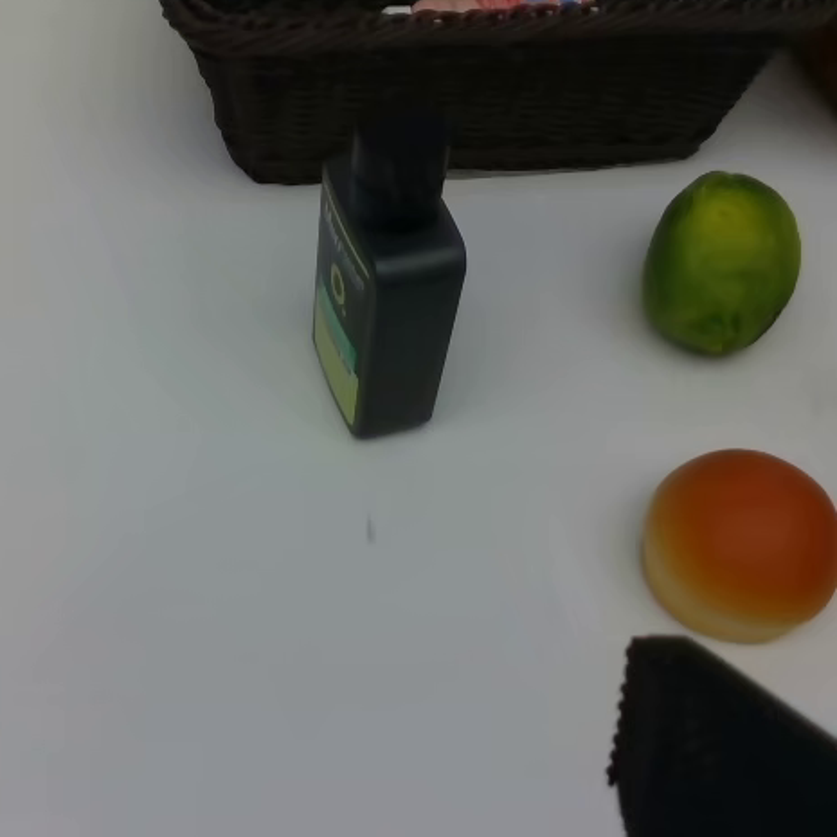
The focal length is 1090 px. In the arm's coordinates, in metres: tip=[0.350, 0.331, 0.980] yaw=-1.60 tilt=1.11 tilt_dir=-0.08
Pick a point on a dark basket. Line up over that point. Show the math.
Dark basket: at (477, 80)
Spot straight below the gripper: below the picture
Gap right in the picture: about 0.105 m
Gap up in the picture: about 0.354 m
Picture right, in the arm's axes = (cos(yaw), sin(yaw)) = (cos(-1.60), sin(-1.60)) = (-0.029, -1.000)
Picture up, in the arm's axes = (-sin(yaw), cos(yaw)) = (1.000, -0.029)
Move = gap right * picture right + gap up * picture up = 0.105 * (-0.029, -1.000) + 0.354 * (1.000, -0.029) = (0.351, -0.115) m
New position = tip + move = (0.350, 0.331) + (0.351, -0.115) = (0.701, 0.216) m
Length of the move = sqrt(0.351^2 + (-0.115)^2) = 0.369 m
Lined up before the move (within 0.02 m)? 0.369 >= 0.02, so no
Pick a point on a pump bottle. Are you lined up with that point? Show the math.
Pump bottle: at (387, 279)
Spot straight below the gripper: below the picture
Gap right in the picture: about 0.049 m
Gap up in the picture: about 0.203 m
Picture right, in the arm's axes = (cos(yaw), sin(yaw)) = (cos(-1.60), sin(-1.60)) = (-0.029, -1.000)
Picture up, in the arm's axes = (-sin(yaw), cos(yaw)) = (1.000, -0.029)
Move = gap right * picture right + gap up * picture up = 0.049 * (-0.029, -1.000) + 0.203 * (1.000, -0.029) = (0.202, -0.055) m
New position = tip + move = (0.350, 0.331) + (0.202, -0.055) = (0.552, 0.276) m
Length of the move = sqrt(0.202^2 + (-0.055)^2) = 0.209 m
Lined up (within 0.02 m)? 0.209 >= 0.02, so no
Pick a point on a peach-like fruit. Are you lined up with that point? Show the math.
Peach-like fruit: at (740, 542)
Spot straight below the gripper: below the picture
Gap right in the picture: about 0.166 m
Gap up in the picture: about 0.137 m
Picture right, in the arm's axes = (cos(yaw), sin(yaw)) = (cos(-1.60), sin(-1.60)) = (-0.029, -1.000)
Picture up, in the arm's axes = (-sin(yaw), cos(yaw)) = (1.000, -0.029)
Move = gap right * picture right + gap up * picture up = 0.166 * (-0.029, -1.000) + 0.137 * (1.000, -0.029) = (0.132, -0.170) m
New position = tip + move = (0.350, 0.331) + (0.132, -0.170) = (0.482, 0.161) m
Length of the move = sqrt(0.132^2 + (-0.170)^2) = 0.215 m
Lined up (within 0.02 m)? 0.215 >= 0.02, so no
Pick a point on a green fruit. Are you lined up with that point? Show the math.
Green fruit: at (722, 260)
Spot straight below the gripper: below the picture
Gap right in the picture: about 0.190 m
Gap up in the picture: about 0.261 m
Picture right, in the arm's axes = (cos(yaw), sin(yaw)) = (cos(-1.60), sin(-1.60)) = (-0.029, -1.000)
Picture up, in the arm's axes = (-sin(yaw), cos(yaw)) = (1.000, -0.029)
Move = gap right * picture right + gap up * picture up = 0.190 * (-0.029, -1.000) + 0.261 * (1.000, -0.029) = (0.255, -0.198) m
New position = tip + move = (0.350, 0.331) + (0.255, -0.198) = (0.605, 0.133) m
Length of the move = sqrt(0.255^2 + (-0.198)^2) = 0.323 m
Lined up (within 0.02 m)? 0.323 >= 0.02, so no
